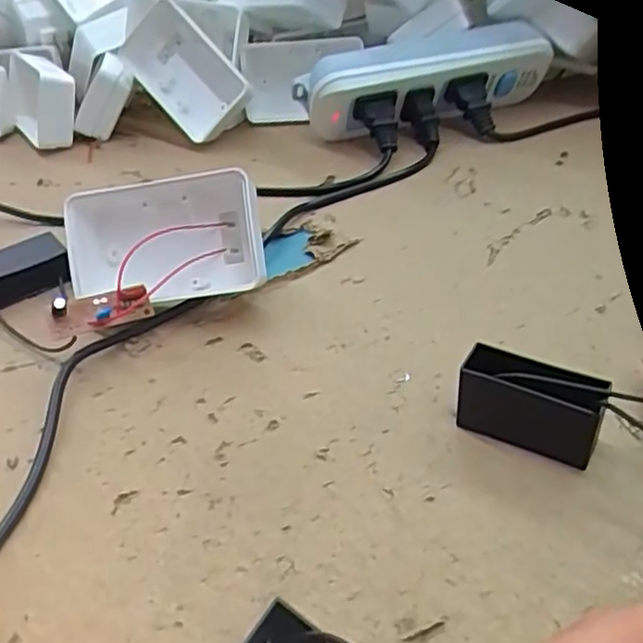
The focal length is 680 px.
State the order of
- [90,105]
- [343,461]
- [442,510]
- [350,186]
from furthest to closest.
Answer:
[90,105] > [350,186] > [343,461] > [442,510]

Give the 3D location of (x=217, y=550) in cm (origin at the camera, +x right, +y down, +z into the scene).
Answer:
(-3.4, 7.6, 22.6)

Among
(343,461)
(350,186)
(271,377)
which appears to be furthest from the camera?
(350,186)

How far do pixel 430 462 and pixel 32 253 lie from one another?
0.765 feet

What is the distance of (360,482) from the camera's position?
0.243 m

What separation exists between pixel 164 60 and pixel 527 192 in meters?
0.284

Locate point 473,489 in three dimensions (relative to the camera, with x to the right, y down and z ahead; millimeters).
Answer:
(53, 58, 237)

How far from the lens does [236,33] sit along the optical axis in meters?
0.486

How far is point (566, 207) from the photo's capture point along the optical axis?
38.1 centimetres

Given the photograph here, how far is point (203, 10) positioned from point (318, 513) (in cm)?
41.4

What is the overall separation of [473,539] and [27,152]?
46.0 cm

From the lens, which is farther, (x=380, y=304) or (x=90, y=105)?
(x=90, y=105)

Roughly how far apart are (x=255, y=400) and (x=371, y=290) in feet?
0.295

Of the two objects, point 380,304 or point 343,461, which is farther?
point 380,304

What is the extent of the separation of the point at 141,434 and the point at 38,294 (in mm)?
132

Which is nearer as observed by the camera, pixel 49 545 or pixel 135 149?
pixel 49 545

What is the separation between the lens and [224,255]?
33.2 centimetres

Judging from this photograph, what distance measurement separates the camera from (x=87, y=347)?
0.305m

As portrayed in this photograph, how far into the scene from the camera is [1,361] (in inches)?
12.41

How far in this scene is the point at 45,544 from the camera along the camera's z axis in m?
0.233

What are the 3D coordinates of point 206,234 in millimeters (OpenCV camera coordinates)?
(-56, -42, 330)

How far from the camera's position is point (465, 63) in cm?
45.3

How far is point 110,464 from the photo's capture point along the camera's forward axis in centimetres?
25.9
